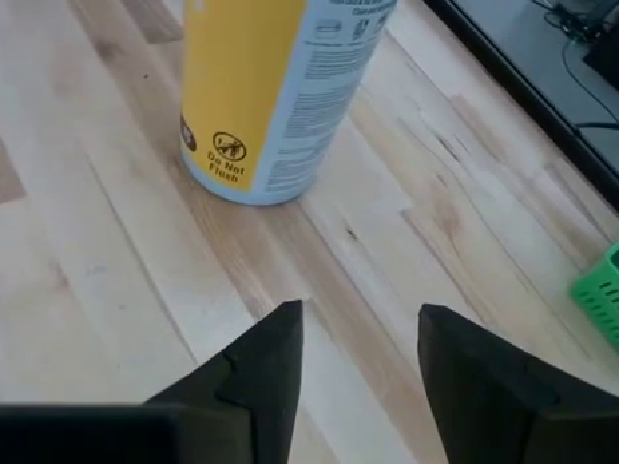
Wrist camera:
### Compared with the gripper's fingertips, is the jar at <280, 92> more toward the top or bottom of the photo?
top

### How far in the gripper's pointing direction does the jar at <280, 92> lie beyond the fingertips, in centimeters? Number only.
14.8

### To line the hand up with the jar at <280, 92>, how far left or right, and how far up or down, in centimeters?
3.3 left; 4.9 up

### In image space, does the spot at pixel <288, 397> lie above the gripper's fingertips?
no

